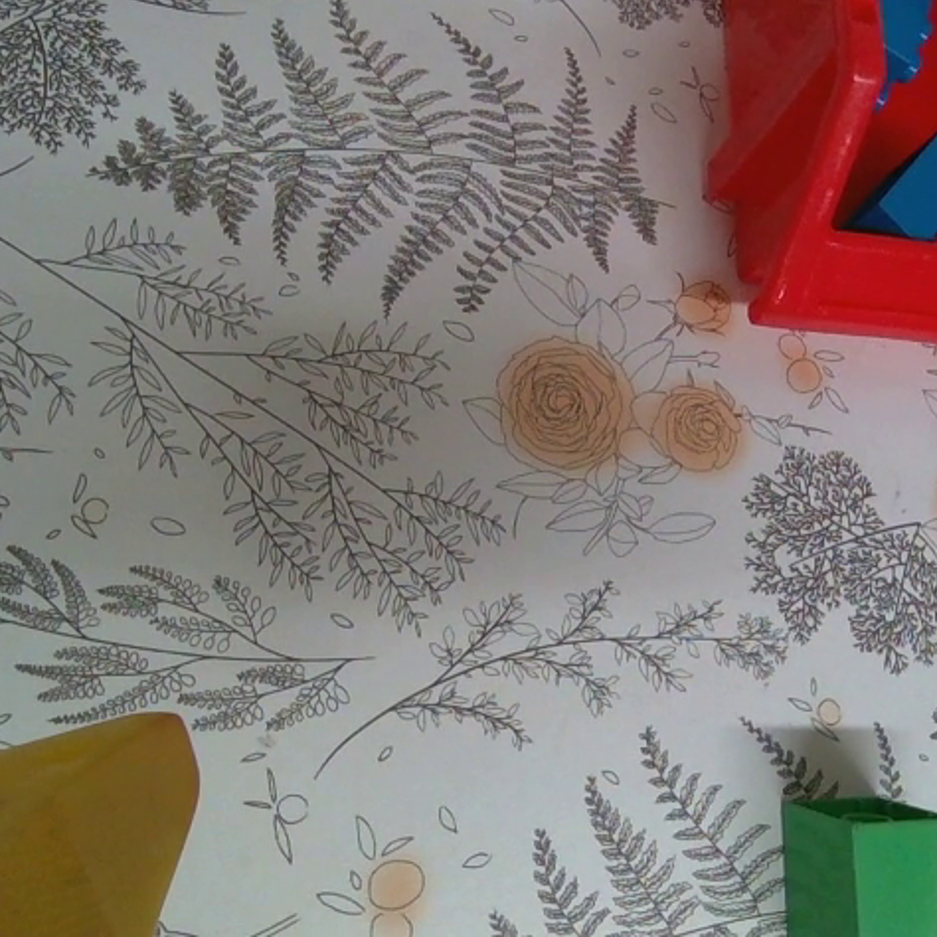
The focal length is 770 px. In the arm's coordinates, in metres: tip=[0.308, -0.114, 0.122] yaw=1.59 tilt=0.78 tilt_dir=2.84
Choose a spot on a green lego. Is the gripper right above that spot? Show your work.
Green lego: at (874, 866)
Where the gripper would land: (448, 715)
Gap right in the image ~ 0.097 m
Gap up in the image ~ -0.036 m
Image right, in the arm's axes = (cos(yaw), sin(yaw)) = (cos(1.59), sin(1.59)) = (-0.019, 1.000)
Image up, in the arm's axes = (-sin(yaw), cos(yaw)) = (-1.000, -0.019)
Move = gap right * image right + gap up * image up = 0.097 * (-0.019, 1.000) + (-0.036) * (-1.000, -0.019) = (0.034, 0.098) m
Goal = tip + move = (0.308, -0.114) + (0.034, 0.098) = (0.342, -0.016) m
Length of the move = sqrt(0.034**2 + 0.098**2) = 0.104 m
Lined up (within 0.02 m)? 0.104 >= 0.02, so no
